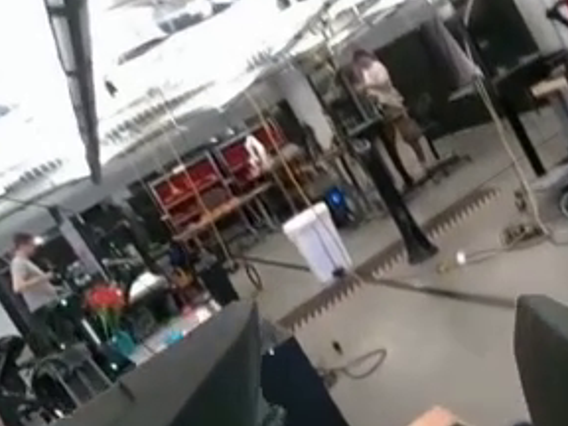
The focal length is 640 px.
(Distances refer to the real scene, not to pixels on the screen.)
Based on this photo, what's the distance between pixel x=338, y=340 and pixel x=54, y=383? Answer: approx. 6.6 feet
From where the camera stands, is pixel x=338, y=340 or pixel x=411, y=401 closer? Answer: pixel x=411, y=401
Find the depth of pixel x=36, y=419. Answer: approx. 7.9 feet
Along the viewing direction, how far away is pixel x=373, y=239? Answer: approx. 18.3 feet
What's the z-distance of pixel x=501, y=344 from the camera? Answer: approx. 9.5 feet
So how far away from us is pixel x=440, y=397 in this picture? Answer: approx. 9.0 feet
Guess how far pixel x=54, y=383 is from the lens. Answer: approx. 8.2 feet
